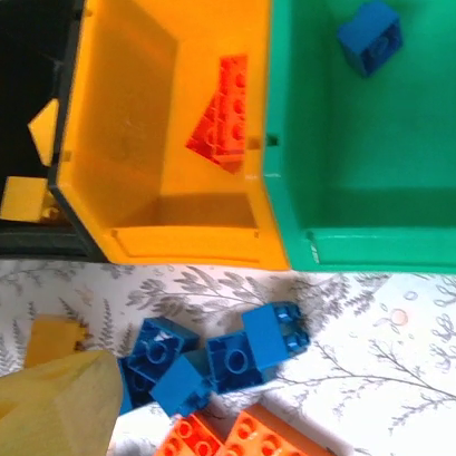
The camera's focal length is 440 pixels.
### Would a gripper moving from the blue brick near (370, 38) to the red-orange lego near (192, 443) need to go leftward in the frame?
yes

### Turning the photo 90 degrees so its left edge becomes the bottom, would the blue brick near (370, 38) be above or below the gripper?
above

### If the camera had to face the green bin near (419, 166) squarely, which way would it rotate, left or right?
right

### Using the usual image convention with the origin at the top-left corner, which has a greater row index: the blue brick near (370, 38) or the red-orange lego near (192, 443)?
the red-orange lego

